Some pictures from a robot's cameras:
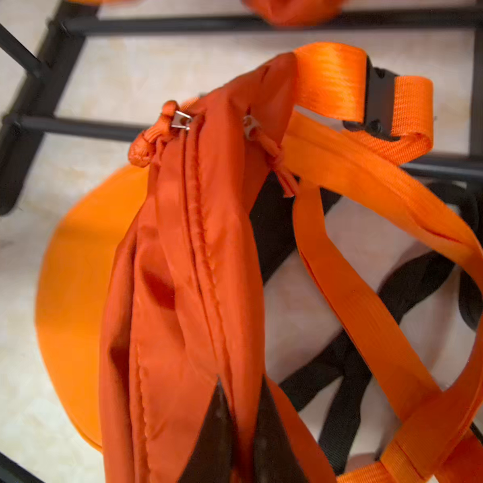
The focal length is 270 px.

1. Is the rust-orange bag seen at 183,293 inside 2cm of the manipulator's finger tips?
no
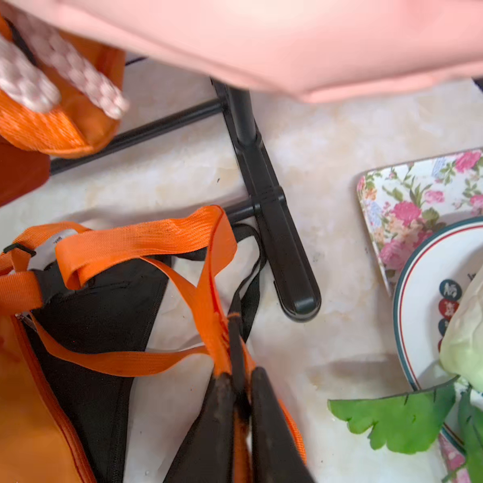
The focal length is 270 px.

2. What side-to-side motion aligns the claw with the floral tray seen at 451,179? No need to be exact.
23cm right
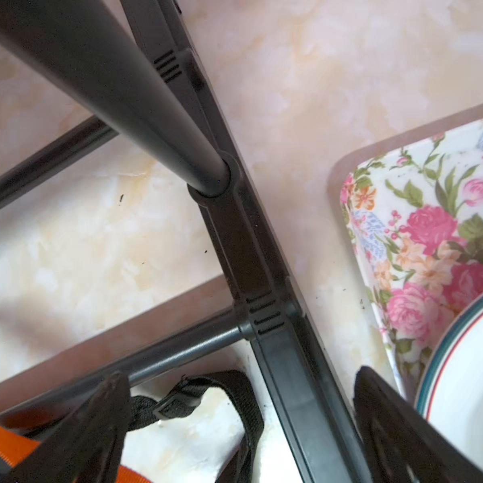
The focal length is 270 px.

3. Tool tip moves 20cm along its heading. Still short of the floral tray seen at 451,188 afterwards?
no
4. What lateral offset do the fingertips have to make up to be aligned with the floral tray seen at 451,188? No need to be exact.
13cm right
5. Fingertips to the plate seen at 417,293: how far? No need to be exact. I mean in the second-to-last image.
22cm
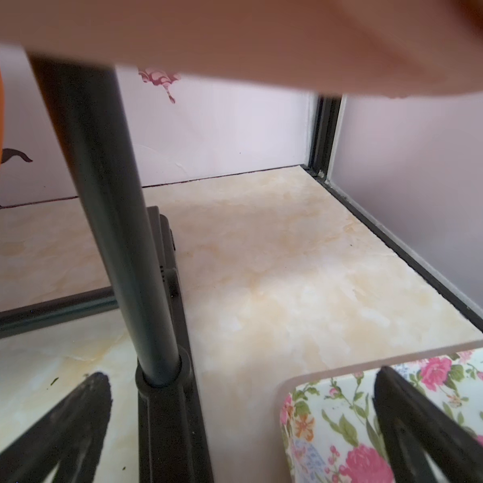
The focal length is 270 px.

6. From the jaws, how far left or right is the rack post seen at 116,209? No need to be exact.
5cm left
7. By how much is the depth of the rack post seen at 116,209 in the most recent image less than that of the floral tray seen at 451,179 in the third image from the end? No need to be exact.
20cm
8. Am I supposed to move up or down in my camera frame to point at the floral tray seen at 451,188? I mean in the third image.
up
